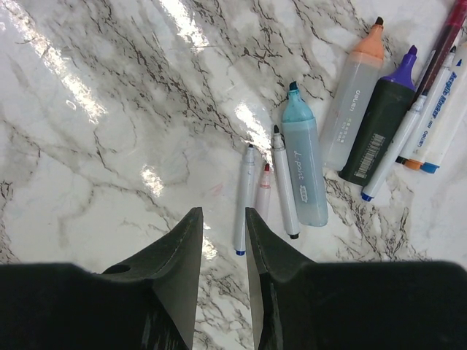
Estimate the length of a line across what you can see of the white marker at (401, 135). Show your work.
Actual size ≈ 8.3 cm
Opposite edges: (365, 200), (425, 95)
Size in the image = √((425 − 365)² + (200 − 95)²) = 121 px
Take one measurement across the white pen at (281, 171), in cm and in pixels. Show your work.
Actual size ≈ 8.3 cm
Opposite edges: (274, 131), (294, 238)
Size in the image = √((294 − 274)² + (238 − 131)²) = 109 px
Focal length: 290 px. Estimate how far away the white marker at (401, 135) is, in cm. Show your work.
Depth = focal length × actual size / size in the image = 290 × 8.3 / 121 = 19.9 cm
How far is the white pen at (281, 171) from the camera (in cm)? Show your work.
Depth = focal length × actual size / size in the image = 290 × 8.3 / 109 = 22.1 cm
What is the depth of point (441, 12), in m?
0.195
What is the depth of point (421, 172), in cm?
22.7
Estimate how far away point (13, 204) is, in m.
0.197
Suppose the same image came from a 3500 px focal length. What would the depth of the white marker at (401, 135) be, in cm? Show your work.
Depth = focal length × actual size / size in the image = 3500 × 8.3 / 121 = 240.1 cm
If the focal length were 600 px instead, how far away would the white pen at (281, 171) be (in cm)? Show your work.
Depth = focal length × actual size / size in the image = 600 × 8.3 / 109 = 45.7 cm
